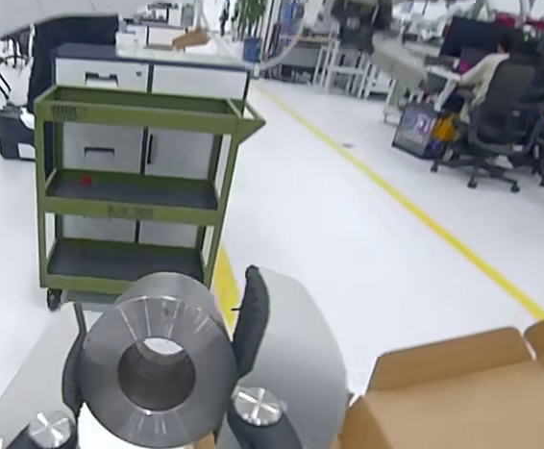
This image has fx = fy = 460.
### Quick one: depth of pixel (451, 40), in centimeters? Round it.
The camera is 450 centimeters from pixel (451, 40).

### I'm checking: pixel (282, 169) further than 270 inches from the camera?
No

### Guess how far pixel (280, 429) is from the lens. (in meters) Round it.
Depth: 0.08 meters.

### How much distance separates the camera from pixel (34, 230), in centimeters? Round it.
Depth: 217 centimeters.

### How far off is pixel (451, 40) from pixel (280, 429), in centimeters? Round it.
489 centimeters

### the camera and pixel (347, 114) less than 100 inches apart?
No

